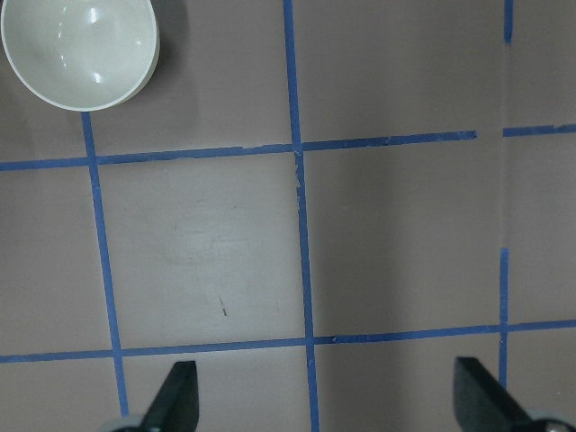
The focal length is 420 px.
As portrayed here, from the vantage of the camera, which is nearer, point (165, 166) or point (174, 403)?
point (174, 403)

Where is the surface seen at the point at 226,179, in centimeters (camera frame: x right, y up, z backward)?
(-7.5, 4.5, -49.1)

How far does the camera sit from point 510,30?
46.4 cm

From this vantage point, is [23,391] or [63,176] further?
[23,391]

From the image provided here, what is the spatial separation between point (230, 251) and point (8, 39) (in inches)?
12.31

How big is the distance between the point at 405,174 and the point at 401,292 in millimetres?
146

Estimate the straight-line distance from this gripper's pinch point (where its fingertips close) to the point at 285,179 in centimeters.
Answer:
34.7

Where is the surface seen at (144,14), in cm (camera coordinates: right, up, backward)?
(-16.1, 22.3, -45.9)

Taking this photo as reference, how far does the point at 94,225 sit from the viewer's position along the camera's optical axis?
1.638 feet

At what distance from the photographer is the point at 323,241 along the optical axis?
503 mm

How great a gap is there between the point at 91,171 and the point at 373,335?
1.292ft

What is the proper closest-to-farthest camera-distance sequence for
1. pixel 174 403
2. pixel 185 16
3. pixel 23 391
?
pixel 174 403
pixel 185 16
pixel 23 391

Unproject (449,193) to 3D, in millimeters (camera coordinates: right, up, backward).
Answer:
(188, 28, -494)

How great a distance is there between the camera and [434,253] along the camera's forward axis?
505 millimetres

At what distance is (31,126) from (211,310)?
302mm

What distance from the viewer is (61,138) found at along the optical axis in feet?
1.590

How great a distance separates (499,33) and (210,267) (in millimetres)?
427

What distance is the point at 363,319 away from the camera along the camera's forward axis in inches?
20.42

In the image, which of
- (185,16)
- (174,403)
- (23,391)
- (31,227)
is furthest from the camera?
(23,391)

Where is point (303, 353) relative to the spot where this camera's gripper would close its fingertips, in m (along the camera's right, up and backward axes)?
(0.004, -0.113, -0.365)

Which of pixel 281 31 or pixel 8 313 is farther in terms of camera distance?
pixel 8 313

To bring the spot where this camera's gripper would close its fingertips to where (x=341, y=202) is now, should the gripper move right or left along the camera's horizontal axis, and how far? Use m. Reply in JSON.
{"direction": "right", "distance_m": 0.048}

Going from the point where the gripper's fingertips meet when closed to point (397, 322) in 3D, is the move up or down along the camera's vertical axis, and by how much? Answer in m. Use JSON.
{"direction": "down", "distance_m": 0.073}

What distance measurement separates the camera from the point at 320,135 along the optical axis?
1.583 feet

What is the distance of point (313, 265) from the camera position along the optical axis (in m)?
0.508

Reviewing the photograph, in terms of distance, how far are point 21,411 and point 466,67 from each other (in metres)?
0.694

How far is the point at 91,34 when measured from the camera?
464mm
